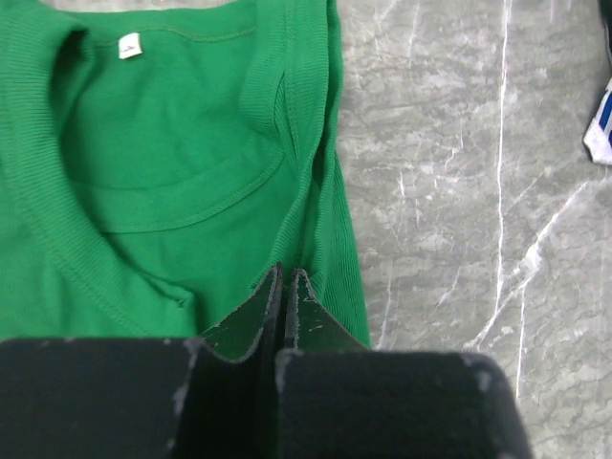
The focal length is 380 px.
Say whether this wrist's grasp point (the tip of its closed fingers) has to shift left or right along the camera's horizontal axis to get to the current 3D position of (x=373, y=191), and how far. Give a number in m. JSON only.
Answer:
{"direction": "right", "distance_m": 0.049}

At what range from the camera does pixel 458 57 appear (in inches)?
10.53

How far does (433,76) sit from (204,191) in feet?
0.582

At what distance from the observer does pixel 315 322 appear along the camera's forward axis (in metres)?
0.091

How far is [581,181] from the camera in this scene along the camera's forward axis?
0.277 m

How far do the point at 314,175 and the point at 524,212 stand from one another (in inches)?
6.29

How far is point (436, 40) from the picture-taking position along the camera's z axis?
26.5cm

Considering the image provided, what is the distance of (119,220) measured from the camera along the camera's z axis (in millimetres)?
190

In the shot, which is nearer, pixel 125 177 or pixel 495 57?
pixel 125 177

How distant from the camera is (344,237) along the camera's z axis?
0.208 m

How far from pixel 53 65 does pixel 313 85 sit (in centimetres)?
12.4

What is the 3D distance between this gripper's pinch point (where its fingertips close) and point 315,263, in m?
0.041

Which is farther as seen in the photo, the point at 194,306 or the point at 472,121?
the point at 472,121

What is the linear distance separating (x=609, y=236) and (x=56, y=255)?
356mm

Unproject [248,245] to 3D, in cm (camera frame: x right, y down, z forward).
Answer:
(-3.1, 0.7, 20.5)

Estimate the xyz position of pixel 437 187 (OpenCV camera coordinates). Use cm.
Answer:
(8.7, -2.9, 24.6)

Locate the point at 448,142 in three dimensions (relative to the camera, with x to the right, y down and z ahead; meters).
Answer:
(0.097, -0.060, 0.253)

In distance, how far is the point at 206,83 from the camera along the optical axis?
0.211 m

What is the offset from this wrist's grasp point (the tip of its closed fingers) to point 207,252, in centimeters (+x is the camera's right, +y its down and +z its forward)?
(-4.6, -0.7, 4.9)

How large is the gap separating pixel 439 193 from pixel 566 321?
12.6 centimetres

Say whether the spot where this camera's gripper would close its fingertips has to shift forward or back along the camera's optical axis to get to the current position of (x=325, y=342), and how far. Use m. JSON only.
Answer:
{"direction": "back", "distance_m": 0.071}

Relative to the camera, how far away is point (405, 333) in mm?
224

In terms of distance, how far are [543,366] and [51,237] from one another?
29.6 cm

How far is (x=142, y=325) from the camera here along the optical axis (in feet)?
0.586

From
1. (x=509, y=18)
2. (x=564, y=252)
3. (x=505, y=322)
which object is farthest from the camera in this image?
(x=509, y=18)

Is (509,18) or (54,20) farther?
(509,18)

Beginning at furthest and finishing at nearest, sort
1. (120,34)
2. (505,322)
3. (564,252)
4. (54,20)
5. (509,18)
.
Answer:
(509,18) > (564,252) > (505,322) > (120,34) > (54,20)
